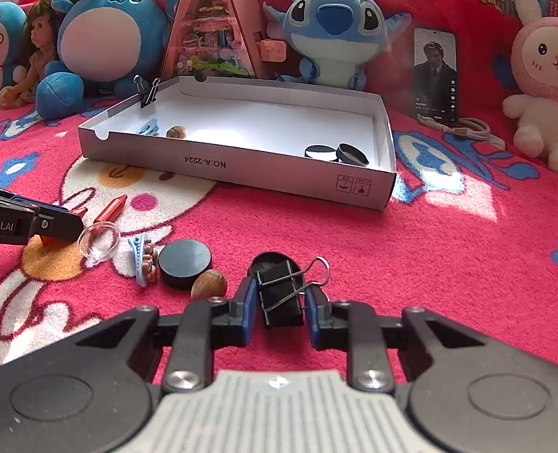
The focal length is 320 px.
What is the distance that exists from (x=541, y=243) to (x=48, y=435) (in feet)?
1.096

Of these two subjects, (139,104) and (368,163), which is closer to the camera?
(368,163)

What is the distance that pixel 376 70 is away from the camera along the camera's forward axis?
0.456 meters

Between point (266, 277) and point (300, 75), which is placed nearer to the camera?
point (266, 277)

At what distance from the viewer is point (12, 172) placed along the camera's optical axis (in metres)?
0.268

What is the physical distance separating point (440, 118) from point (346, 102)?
0.513ft

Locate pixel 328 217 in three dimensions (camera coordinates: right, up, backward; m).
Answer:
(0.037, 0.007, -0.242)

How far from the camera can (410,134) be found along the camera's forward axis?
1.254 ft

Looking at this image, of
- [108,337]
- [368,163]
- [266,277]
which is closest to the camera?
[108,337]

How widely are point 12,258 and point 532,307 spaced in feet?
1.202

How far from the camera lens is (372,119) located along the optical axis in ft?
1.320

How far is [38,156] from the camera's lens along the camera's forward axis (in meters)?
0.295

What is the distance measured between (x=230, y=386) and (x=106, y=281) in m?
0.155

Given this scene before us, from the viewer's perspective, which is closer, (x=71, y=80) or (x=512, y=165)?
(x=512, y=165)

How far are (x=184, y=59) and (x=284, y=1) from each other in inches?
7.56

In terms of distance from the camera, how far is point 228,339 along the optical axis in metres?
0.094

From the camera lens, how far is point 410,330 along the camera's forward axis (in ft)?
0.268

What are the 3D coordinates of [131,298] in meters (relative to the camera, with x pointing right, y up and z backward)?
(-0.085, -0.043, -0.172)

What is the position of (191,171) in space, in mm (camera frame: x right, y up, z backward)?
(-74, 46, -267)

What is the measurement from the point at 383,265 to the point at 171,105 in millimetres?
355

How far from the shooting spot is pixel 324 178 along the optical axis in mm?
244

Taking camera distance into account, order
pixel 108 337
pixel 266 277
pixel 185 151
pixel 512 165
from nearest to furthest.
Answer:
pixel 108 337
pixel 266 277
pixel 185 151
pixel 512 165

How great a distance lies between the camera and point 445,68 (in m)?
0.421
